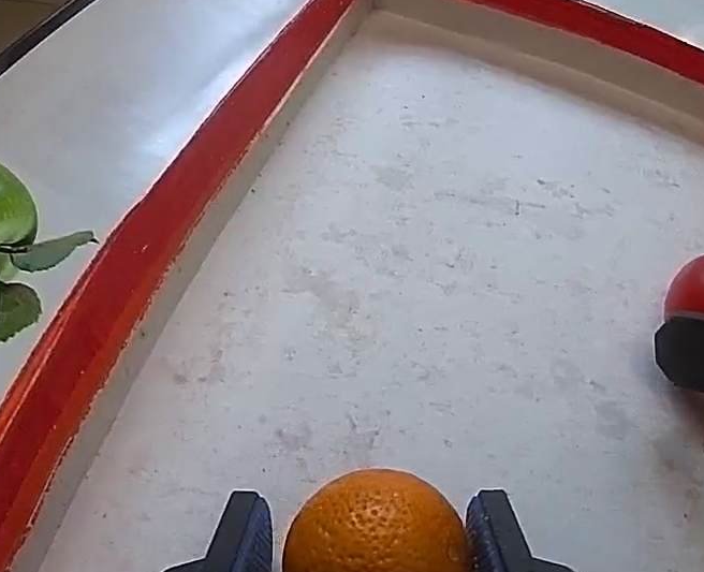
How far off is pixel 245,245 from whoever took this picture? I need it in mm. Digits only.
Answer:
177
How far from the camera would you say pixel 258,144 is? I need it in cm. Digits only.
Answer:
19.7
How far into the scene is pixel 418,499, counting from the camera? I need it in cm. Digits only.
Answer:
10.8
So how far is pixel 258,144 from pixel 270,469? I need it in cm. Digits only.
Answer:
10.2
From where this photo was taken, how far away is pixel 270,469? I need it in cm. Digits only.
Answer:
13.8
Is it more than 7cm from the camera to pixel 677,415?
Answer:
Yes.
